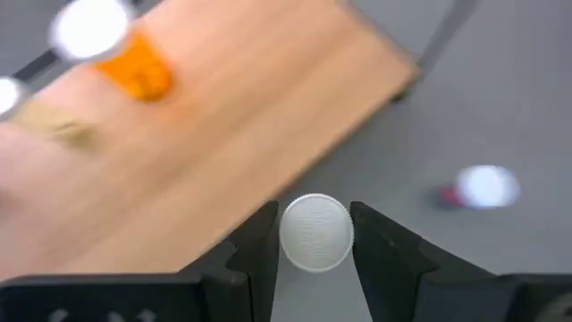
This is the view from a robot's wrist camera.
The camera sees the white-capped medicine bottle at pixel <315, 233> at a depth of 4.2 inches.
Measured from the camera, the farther of pixel <394, 290> and pixel <408, 146> is pixel <408, 146>.
Seen from the camera, pixel <523, 171> lies further off than pixel <155, 242> by about 1.5 inches.
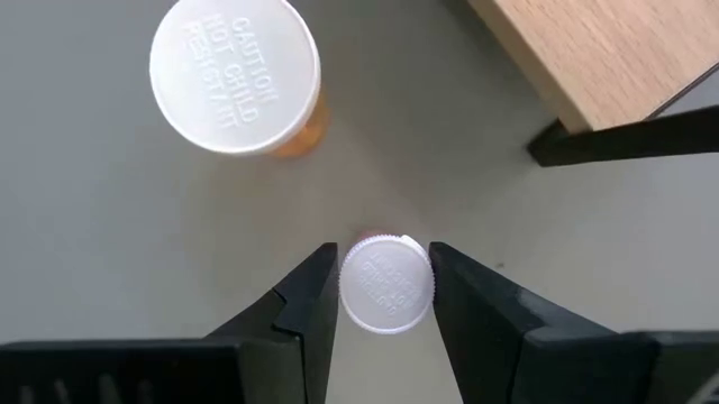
The camera sees pixel <307, 144> at a depth of 6.1 inches.
Measured from the camera, the farther of pixel <476, 168> and the white cap at pixel <385, 285> is pixel <476, 168>.
Seen from the camera, pixel <478, 219> lies further off than pixel <306, 365> by about 4.2 inches.
